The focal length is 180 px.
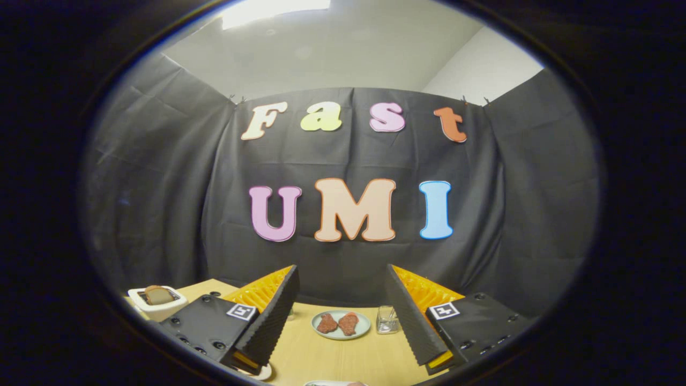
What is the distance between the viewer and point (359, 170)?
0.771m

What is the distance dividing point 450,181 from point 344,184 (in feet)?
1.685

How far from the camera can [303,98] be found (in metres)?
0.865

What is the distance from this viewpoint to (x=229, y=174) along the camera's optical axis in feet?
2.672

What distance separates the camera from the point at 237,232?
2.481 feet

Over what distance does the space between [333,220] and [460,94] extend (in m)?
1.668

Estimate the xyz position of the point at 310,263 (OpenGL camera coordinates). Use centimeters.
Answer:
(-16.6, -32.5, -72.5)

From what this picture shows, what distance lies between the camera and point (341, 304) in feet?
2.264

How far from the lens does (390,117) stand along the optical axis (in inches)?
31.90

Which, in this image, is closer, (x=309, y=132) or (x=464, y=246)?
(x=464, y=246)

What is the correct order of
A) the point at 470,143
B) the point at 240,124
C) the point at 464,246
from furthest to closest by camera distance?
the point at 240,124
the point at 470,143
the point at 464,246

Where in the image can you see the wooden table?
(332, 359)

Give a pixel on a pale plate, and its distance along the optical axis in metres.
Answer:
[341,325], 0.446 metres

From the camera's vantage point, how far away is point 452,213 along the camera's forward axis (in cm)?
72.2

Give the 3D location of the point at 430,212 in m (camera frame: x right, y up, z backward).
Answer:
(0.371, -0.062, -0.725)

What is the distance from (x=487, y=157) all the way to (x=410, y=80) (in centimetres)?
178.1

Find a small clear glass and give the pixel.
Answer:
(387, 319)

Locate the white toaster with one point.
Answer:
[156, 304]

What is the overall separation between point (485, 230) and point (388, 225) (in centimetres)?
54.0

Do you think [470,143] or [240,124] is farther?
[240,124]

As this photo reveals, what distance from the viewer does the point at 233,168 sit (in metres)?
0.817
